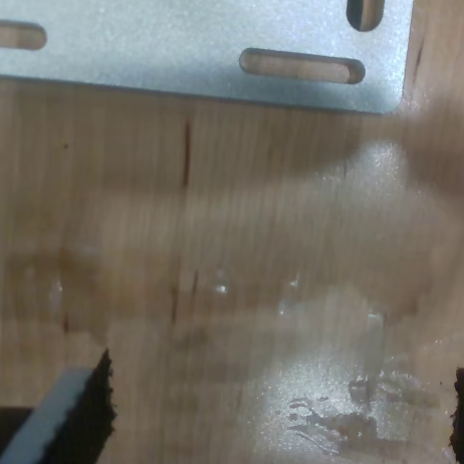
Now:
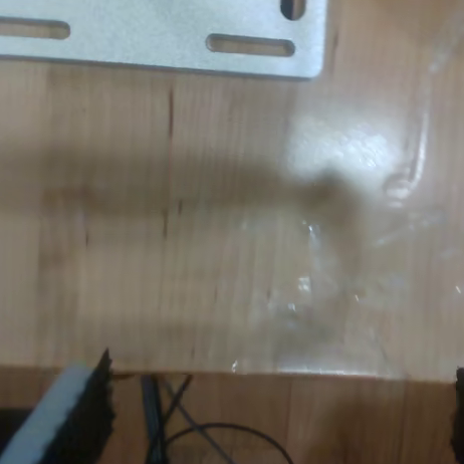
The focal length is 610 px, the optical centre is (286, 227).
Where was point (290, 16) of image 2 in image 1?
[359, 25]
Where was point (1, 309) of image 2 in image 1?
out of view
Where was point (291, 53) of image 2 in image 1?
[359, 78]
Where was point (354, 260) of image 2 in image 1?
[425, 356]
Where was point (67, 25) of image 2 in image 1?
[43, 30]
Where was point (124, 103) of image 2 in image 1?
[122, 140]
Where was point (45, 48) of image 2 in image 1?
[11, 62]
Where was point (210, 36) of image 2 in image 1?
[246, 52]
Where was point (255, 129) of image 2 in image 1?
[302, 178]
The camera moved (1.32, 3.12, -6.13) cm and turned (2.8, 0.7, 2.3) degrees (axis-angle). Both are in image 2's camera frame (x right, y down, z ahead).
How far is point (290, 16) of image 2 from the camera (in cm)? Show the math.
Match in image 1: (359, 25)
Lens distortion: small
Without the rotation = (359, 25) rotated by (-2.8, -0.7, -2.3) degrees = (343, 55)
Parallax in x = 343 − 290 = 53 px
Pixels from centre = 343 − 286 = 57 px
Depth = (focal length × move right − pixels from centre × move ahead) / parallax = (610 × 1.32 − 57 × (-6.13)) / 53 = (805.2 − (-349.41)) / 53 = 1154.61 / 53 = 21.8 cm
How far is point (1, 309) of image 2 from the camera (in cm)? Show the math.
Match in image 1: out of view, so can't triangulate
Estimated depth ≈ 22.0 cm
